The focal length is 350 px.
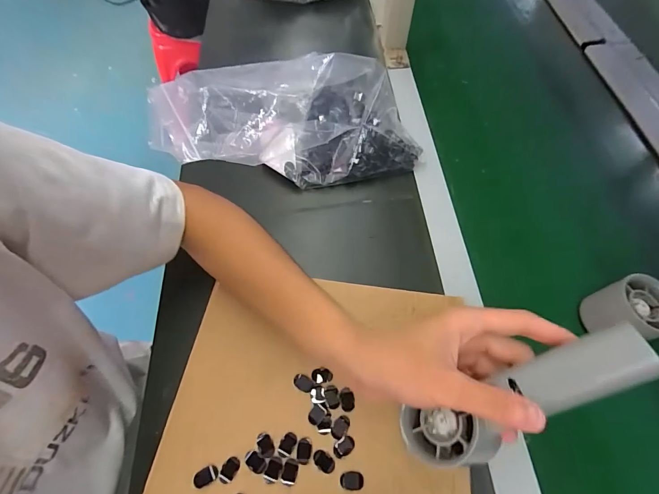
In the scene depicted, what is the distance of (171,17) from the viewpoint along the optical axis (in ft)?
3.16

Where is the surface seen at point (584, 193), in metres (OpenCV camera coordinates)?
(0.528, -0.112, 0.733)

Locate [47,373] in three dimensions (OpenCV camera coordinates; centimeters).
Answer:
(-21.9, 9.8, 27.4)

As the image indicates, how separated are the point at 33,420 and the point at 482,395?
33.1 centimetres

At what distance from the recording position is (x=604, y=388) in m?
0.21

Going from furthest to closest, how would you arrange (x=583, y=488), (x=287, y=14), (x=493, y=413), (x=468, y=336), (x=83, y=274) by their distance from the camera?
(x=287, y=14)
(x=583, y=488)
(x=83, y=274)
(x=468, y=336)
(x=493, y=413)

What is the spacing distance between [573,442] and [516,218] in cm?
50.9

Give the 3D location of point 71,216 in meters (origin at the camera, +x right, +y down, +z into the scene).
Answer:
(-0.184, -0.022, 0.252)

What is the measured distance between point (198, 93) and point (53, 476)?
0.37 meters

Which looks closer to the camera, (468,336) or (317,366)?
(468,336)

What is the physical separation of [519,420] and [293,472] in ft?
0.63

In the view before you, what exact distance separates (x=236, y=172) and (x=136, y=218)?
169 mm

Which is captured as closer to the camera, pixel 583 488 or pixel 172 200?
pixel 172 200

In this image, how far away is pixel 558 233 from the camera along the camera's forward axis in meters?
0.79

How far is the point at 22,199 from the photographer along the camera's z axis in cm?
23.0

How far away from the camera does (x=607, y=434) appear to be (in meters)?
0.42

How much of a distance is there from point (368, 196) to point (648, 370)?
311 millimetres

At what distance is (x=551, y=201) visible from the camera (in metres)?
0.76

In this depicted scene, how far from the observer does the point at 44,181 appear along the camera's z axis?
9.37 inches

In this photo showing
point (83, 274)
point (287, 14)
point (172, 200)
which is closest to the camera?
point (83, 274)

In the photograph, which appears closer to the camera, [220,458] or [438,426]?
[438,426]

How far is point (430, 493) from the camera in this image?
0.29 metres

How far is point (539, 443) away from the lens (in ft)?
1.43
